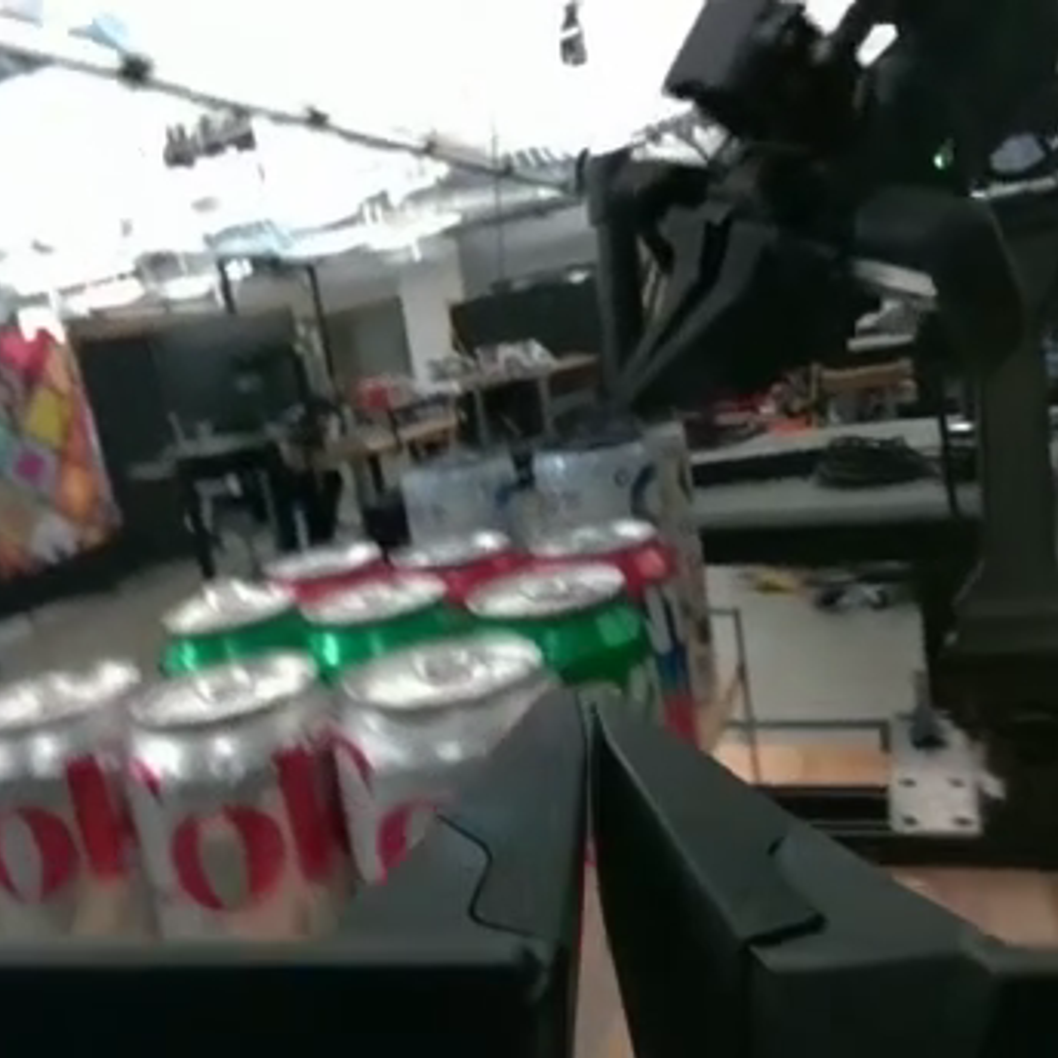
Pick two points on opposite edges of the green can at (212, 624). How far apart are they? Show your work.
Real span ≈ 5.0 cm
Endpoints: (166, 633), (296, 608)
Apparent span = √((296 - 166)² + (633 - 608)²) = 132 px
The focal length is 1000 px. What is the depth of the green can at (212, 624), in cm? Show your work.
Distance = focal length · real span / apparent span = 1000 · 5.0 / 132 = 37.9 cm
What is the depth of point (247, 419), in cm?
403.6
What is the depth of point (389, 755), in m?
0.249
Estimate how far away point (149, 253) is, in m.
4.834
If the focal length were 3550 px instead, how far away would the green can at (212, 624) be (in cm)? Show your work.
Distance = focal length · real span / apparent span = 3550 · 5.0 / 132 = 134.5 cm
